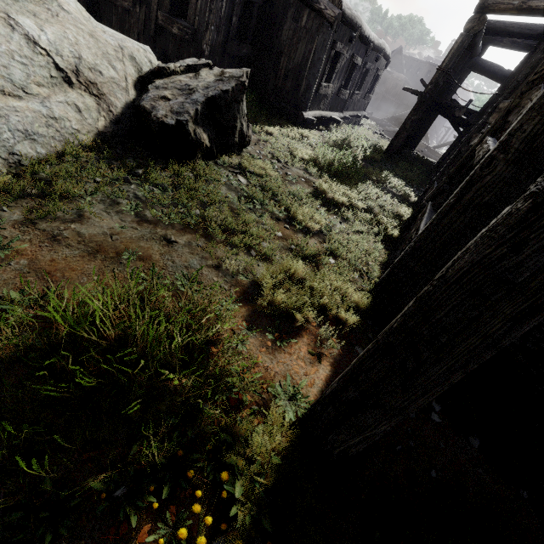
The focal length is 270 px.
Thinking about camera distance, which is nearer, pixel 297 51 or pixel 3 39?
pixel 3 39

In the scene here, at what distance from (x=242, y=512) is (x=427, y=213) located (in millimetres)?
4292

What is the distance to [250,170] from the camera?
5.34 meters

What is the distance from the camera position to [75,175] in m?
3.41

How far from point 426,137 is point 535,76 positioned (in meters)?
39.5

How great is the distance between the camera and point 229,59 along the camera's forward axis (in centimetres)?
826

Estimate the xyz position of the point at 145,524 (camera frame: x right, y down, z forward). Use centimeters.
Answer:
(-68, 136, 146)

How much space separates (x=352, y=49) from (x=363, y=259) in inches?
390

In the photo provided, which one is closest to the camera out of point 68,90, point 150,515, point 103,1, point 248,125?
point 150,515

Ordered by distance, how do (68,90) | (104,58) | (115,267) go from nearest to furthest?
(115,267), (68,90), (104,58)

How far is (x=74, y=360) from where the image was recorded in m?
1.84

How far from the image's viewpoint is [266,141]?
7.34m

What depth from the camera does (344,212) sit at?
17.8 ft

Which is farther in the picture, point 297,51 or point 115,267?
point 297,51

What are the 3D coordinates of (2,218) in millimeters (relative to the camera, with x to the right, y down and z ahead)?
(-2569, -515, 2598)

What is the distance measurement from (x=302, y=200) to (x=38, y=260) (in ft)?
12.8

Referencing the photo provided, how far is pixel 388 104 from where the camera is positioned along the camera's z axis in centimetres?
4731

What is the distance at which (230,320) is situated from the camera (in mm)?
2629

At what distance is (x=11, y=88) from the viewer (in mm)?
3215

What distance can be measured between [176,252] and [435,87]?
38.3ft

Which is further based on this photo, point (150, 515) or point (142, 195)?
point (142, 195)

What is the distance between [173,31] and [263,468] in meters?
10.3

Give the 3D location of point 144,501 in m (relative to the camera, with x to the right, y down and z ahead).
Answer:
(-0.68, 1.22, 1.45)
